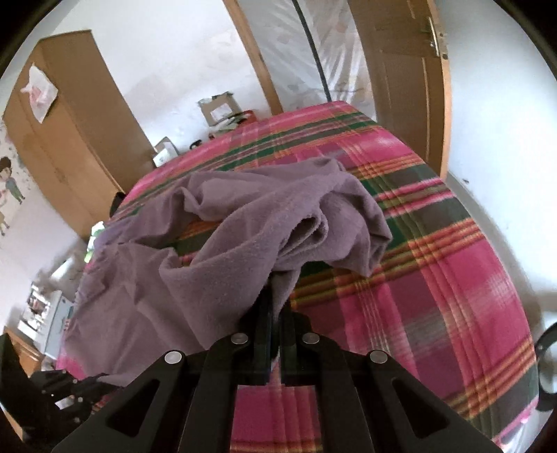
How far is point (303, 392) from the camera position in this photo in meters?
0.128

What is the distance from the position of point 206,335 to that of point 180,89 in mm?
1596

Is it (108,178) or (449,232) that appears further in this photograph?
(108,178)

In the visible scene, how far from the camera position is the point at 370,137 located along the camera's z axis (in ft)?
1.049

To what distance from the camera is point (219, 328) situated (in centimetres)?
10.4

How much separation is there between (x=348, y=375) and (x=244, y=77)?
1526 millimetres

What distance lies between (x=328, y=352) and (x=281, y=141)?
1.397 feet

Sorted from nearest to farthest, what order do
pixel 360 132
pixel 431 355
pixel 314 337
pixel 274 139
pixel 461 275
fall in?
1. pixel 314 337
2. pixel 431 355
3. pixel 461 275
4. pixel 360 132
5. pixel 274 139

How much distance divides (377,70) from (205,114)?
4.061 ft

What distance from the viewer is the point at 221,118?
1.178m

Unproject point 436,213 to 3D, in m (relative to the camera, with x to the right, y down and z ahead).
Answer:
(0.170, -0.027, 0.184)

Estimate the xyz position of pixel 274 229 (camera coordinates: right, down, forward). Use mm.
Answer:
(-2, -5, 101)

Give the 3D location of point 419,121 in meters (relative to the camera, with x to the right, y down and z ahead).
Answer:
(0.738, -0.614, 0.816)

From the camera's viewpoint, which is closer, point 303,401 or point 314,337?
point 314,337

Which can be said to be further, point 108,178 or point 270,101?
point 270,101

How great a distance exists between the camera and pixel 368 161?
0.909 ft

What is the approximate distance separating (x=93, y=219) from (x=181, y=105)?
1042mm

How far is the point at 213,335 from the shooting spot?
105 millimetres

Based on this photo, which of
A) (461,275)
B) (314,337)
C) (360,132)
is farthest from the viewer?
(360,132)

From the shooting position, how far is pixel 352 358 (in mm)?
70

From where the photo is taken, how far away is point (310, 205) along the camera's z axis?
0.112m

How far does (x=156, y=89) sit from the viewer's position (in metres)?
1.060

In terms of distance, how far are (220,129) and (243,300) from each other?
51.61 inches
